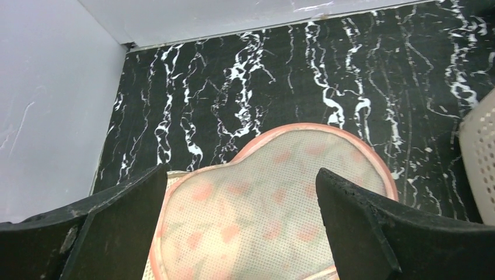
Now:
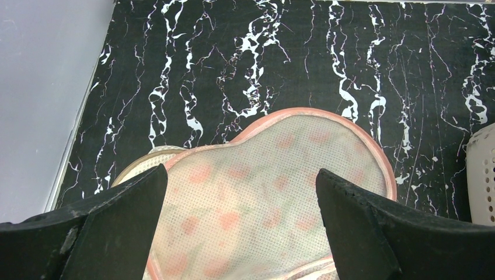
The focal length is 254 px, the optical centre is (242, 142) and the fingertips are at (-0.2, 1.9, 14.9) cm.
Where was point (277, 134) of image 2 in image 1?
[274, 150]
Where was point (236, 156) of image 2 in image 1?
[235, 174]
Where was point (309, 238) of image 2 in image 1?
[311, 249]
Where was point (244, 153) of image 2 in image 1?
[243, 170]
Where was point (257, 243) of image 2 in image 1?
[259, 255]
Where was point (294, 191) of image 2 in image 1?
[293, 202]
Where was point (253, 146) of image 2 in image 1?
[251, 163]
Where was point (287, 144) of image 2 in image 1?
[284, 159]
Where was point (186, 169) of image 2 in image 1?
[190, 189]
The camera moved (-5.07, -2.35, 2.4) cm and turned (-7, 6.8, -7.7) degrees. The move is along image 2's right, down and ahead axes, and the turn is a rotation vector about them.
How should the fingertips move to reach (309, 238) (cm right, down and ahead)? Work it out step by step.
Same point in image 1: (311, 249)
Lens distortion: small
With the camera's turn undone = (311, 249) rotated by (7, -6.8, 7.7) degrees = (265, 218)
Parallax in x = 265 - 309 = -44 px
Pixels from centre = 265 - 242 = 23 px
Depth = (focal length * move right - pixels from centre * move ahead) / parallax = (254 * (-5.07) - 23 * 2.4) / (-44) = (-1287.78 - 55.2) / (-44) = -1342.98 / (-44) = 30.5 cm
Right of the camera: about 8.0 cm
Down from the camera: about 11.7 cm
Offset = (right, down, depth) - fingertips = (8.0, 11.7, 30.5) - (-0.2, 1.9, 14.9) = (8.2, 9.8, 15.6) cm
If I closed now, would that point be between the fingertips? no
